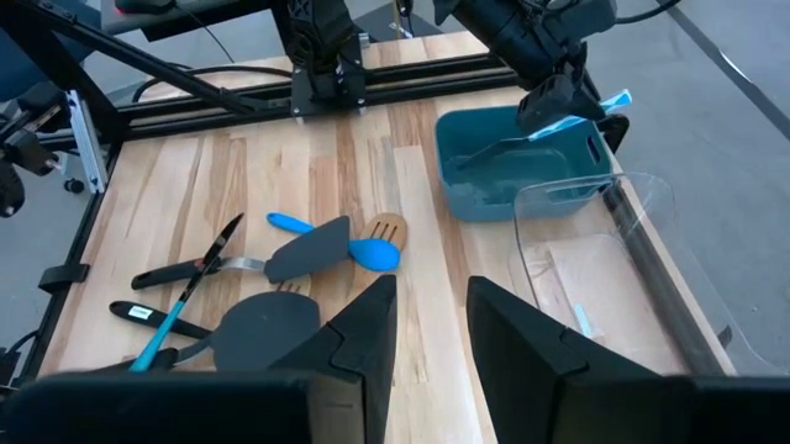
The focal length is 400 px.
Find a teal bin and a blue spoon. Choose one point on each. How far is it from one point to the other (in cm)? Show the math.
Teal bin: pixel (569, 154), depth ≈ 56.0 cm
Blue spoon: pixel (374, 253), depth ≈ 50.2 cm
Offset in the image plane ≈ 30.1 cm
Depth offset = 56.0 − 50.2 = 5.8 cm
Distance = √(offset in the image plane² + depth offset²) = √(30.1² + 5.8²) = 30.7 cm
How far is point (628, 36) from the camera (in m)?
2.168
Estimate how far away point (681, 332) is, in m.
0.428
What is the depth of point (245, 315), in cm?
44.5
